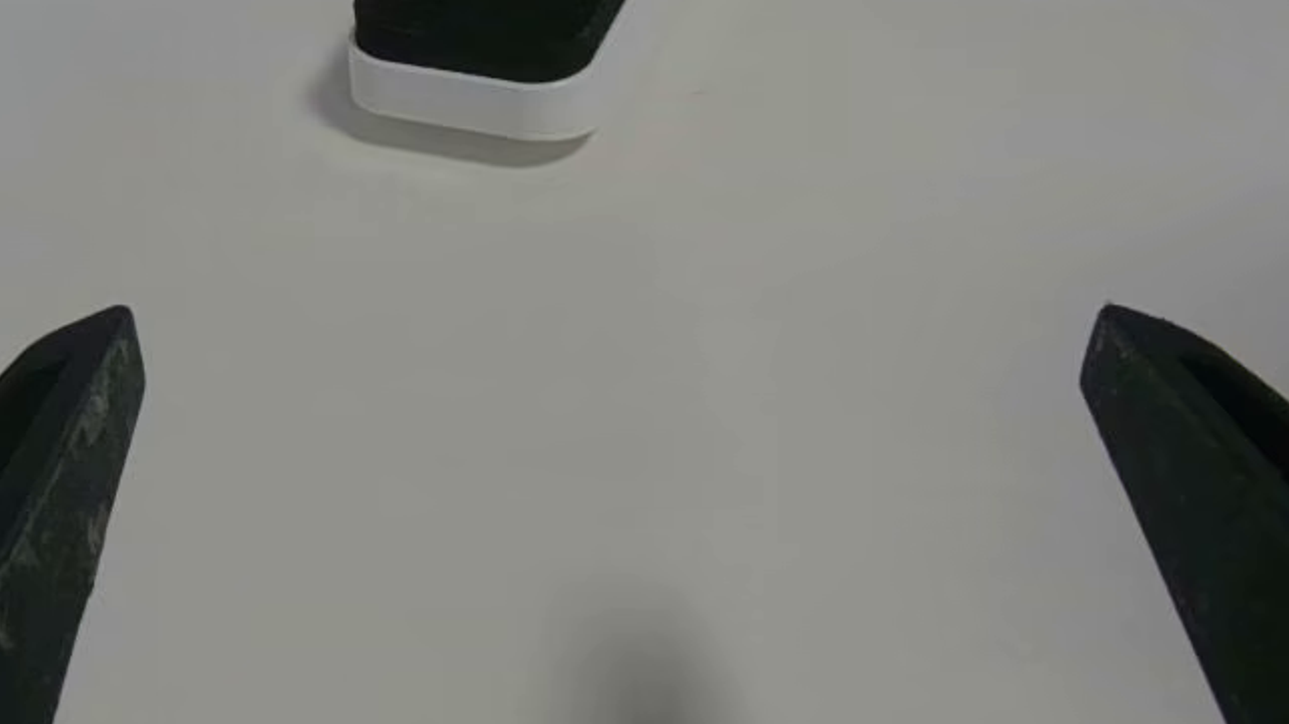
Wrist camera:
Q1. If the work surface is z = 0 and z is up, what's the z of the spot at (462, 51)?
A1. It's 2.4 centimetres up.

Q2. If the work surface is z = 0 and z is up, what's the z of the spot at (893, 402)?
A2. Its height is 0.0 centimetres.

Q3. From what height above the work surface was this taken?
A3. The camera is at 17.3 centimetres.

